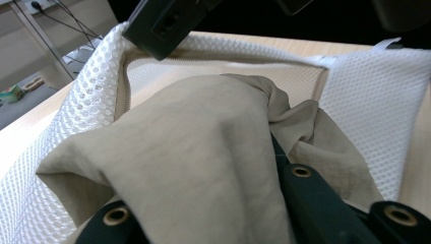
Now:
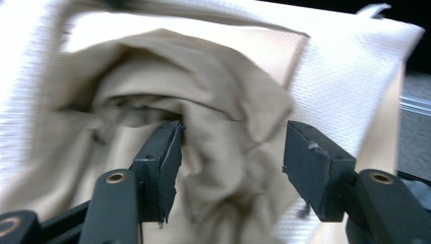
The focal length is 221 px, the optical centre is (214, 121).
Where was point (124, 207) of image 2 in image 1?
on the gripper
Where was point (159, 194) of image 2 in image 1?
on the gripper
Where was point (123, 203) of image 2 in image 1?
on the gripper
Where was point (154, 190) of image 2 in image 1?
on the gripper
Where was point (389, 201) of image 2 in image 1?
on the gripper
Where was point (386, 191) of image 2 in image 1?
on the gripper
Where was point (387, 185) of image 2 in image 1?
on the gripper
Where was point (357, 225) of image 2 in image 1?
on the gripper
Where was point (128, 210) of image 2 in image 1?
on the gripper
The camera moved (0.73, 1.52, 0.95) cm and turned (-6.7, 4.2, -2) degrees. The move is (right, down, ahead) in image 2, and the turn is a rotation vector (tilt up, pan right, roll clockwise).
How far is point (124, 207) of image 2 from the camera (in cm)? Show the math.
Same point in image 1: it moves with the camera, so can't triangulate
Depth by eye ≈ 5.4 cm
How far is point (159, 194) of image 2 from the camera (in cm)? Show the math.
Same point in image 1: it moves with the camera, so can't triangulate
Depth by eye ≈ 7.0 cm
